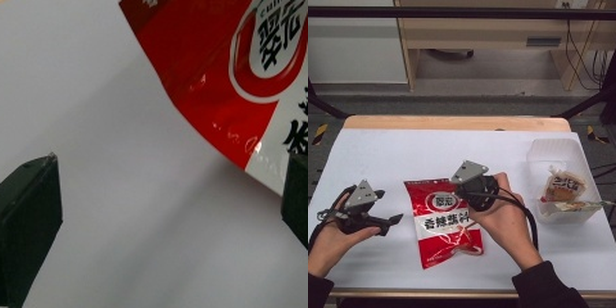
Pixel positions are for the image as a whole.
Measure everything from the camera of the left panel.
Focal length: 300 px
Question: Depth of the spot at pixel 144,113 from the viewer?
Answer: Looks like 22.8 cm.

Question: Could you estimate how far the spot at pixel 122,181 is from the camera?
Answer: It's roughly 19.4 cm from the lens.

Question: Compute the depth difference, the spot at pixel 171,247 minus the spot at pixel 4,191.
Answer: Approximately 9.5 cm.

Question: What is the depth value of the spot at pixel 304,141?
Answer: 17.7 cm or so.

